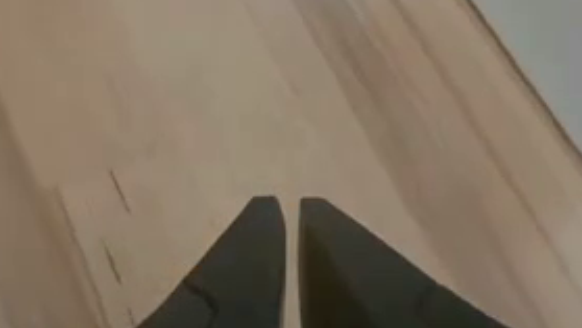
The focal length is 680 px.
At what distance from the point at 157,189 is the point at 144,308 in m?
0.03

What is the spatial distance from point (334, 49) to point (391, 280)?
0.18 meters

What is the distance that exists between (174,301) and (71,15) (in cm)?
16.0

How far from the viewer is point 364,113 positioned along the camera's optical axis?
24.4 centimetres

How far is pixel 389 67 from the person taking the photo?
259 mm

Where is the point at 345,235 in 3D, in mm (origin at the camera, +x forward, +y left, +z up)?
(92, -7, -9)

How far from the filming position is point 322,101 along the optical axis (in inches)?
9.36

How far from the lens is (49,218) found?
0.581ft

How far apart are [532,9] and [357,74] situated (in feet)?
0.27

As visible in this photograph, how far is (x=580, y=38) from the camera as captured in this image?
26.6 centimetres

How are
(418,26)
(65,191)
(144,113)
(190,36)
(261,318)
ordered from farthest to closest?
1. (418,26)
2. (190,36)
3. (144,113)
4. (65,191)
5. (261,318)

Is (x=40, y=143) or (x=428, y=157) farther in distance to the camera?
(x=428, y=157)

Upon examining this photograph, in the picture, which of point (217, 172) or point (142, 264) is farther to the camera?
point (217, 172)

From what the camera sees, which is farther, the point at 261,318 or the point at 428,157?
the point at 428,157

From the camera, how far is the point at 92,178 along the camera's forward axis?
187 millimetres

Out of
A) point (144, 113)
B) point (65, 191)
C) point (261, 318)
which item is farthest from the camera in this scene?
point (144, 113)

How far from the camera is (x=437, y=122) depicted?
259 mm

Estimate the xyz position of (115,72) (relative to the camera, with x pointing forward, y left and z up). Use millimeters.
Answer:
(205, 55, 28)

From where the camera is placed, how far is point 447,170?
0.25 metres

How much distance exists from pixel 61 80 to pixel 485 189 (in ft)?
0.51

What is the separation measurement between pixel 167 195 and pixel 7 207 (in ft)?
0.15

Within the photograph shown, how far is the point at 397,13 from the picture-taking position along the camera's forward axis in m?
0.28

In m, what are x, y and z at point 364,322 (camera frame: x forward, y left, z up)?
(0.076, -0.008, -0.017)
